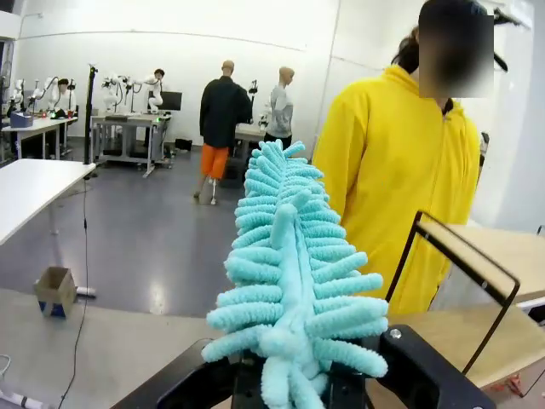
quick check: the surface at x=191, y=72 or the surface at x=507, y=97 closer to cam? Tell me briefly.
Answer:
It looks like the surface at x=507, y=97 is nearer.
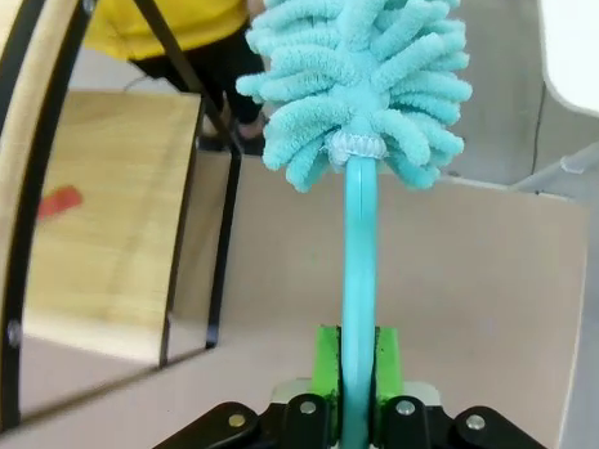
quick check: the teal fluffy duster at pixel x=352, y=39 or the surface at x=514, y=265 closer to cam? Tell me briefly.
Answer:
It looks like the teal fluffy duster at pixel x=352, y=39 is nearer.
